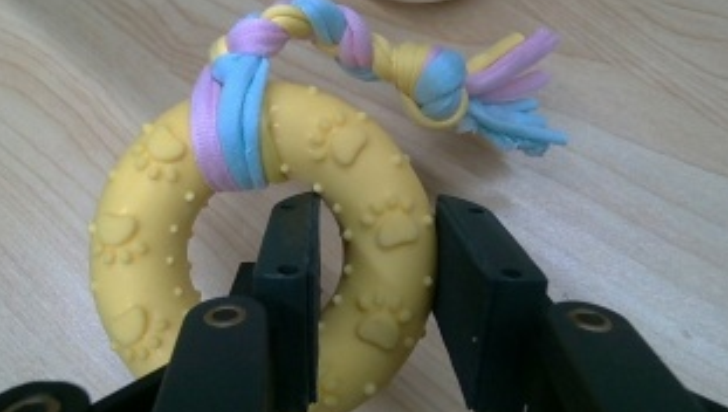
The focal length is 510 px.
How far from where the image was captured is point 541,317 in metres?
0.076

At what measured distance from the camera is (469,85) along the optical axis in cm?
12.4

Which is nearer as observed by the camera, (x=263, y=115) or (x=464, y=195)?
(x=263, y=115)

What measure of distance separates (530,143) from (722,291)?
6.9cm

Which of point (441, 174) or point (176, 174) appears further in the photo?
point (441, 174)

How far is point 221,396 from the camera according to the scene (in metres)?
0.057

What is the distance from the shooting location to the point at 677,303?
0.477 ft

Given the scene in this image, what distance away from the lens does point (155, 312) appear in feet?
0.306

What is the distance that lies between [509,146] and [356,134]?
68 mm

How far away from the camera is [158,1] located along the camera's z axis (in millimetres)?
179

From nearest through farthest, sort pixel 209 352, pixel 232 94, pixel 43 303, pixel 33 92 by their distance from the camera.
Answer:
pixel 209 352, pixel 232 94, pixel 43 303, pixel 33 92

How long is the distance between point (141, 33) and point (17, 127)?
0.173 feet

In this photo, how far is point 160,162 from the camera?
3.68 inches

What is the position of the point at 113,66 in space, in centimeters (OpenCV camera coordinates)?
(-8.7, -4.8, 17.2)

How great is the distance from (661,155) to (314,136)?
0.117 metres

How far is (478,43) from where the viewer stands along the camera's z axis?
170 mm

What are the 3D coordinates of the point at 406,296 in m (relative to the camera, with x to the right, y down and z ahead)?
(0.008, 0.017, 0.094)
